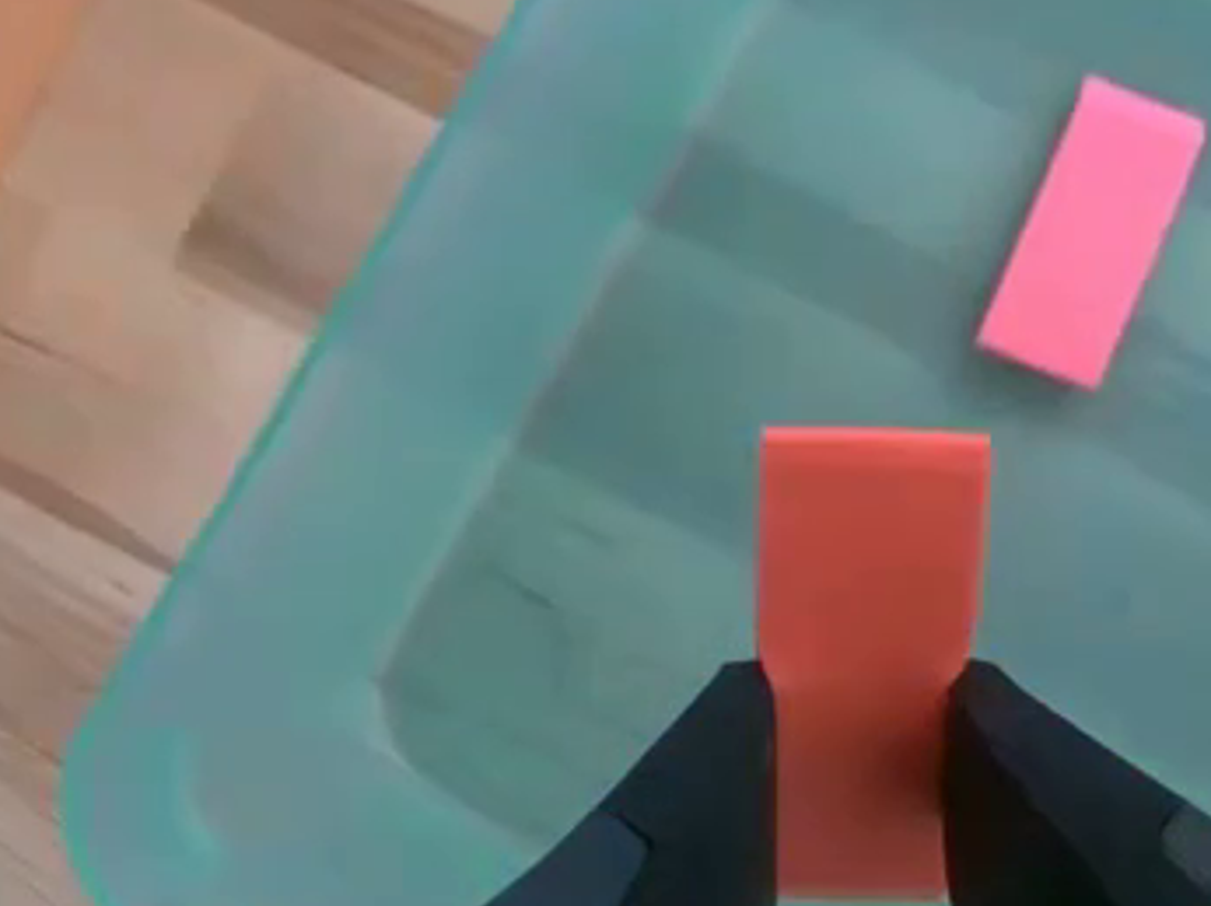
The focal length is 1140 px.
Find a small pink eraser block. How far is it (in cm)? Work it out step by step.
Position in the image: (1097, 229)
Edge pixels: (1035, 369), (1150, 99)
Apparent size = √((1150 − 1035)² + (369 − 99)²) = 293 px
True size ≈ 4.9 cm
Depth = focal length × true size / apparent size = 1140 × 4.9 / 293 = 19.1 cm
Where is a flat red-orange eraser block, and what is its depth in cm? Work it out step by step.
Position in the image: (869, 648)
Edge pixels: (861, 895), (875, 430)
Apparent size = √((875 − 861)² + (895 − 430)²) = 465 px
True size ≈ 4.3 cm
Depth = focal length × true size / apparent size = 1140 × 4.3 / 465 = 10.5 cm
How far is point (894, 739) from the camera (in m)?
0.102
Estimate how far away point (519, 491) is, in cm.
19.2
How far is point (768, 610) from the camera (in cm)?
10.1
